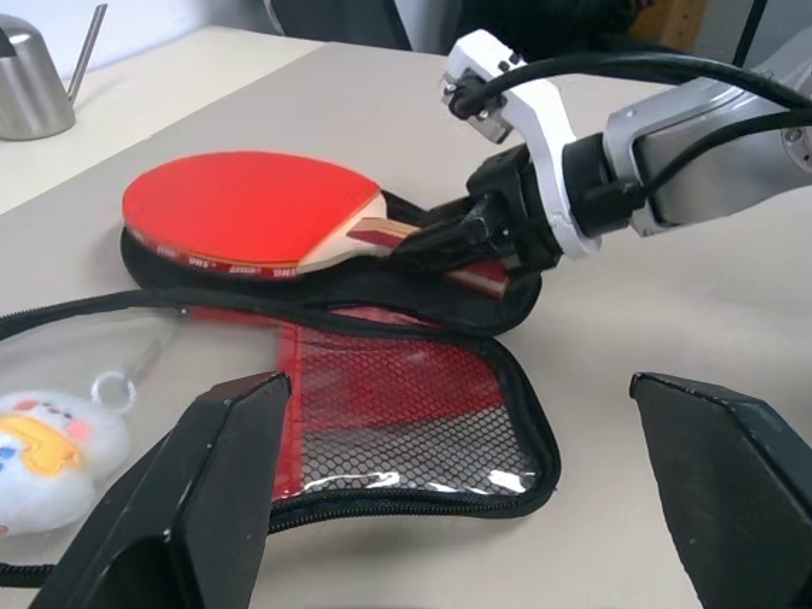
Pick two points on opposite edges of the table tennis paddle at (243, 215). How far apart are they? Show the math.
Real size ≈ 16.3 cm
Edges: (124, 215), (385, 215)
Size in the image = 385 - 124 = 261 px
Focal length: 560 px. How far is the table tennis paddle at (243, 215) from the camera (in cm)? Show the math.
Depth = focal length · real size / size in the image = 560 · 16.3 / 261 = 35.0 cm
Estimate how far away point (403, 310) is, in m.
0.305
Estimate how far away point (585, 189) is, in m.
0.248
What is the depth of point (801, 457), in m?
0.065
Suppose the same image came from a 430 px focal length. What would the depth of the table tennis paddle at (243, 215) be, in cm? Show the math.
Depth = focal length · real size / size in the image = 430 · 16.3 / 261 = 26.9 cm
